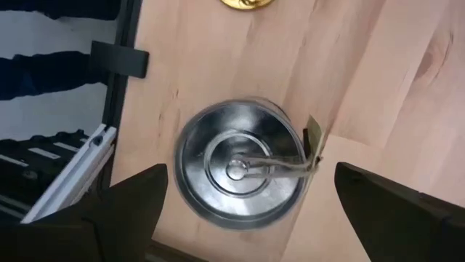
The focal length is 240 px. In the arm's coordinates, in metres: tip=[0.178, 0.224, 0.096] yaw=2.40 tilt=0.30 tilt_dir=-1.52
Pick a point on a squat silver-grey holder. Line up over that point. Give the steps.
Squat silver-grey holder: at (242, 164)
Going straight down, the gripper lands at: (256, 162)
Error right in the image: about -0.008 m
Error up in the image: about -0.002 m
Image right, in the arm's axes = (cos(yaw), sin(yaw)) = (cos(2.40), sin(2.40)) = (-0.737, 0.675)
Image up, in the arm's axes = (-sin(yaw), cos(yaw)) = (-0.675, -0.737)
Move = error right * image right + error up * image up = -0.008 * (-0.737, 0.675) + (-0.002) * (-0.675, -0.737) = (0.007, -0.004) m
Goal = tip + move = (0.178, 0.224) + (0.007, -0.004) = (0.185, 0.220) m
Length of the move = sqrt(0.007^2 + (-0.004)^2) = 0.008 m
Lined up to begin with (within 0.02 m)? 0.008 < 0.02, so yes
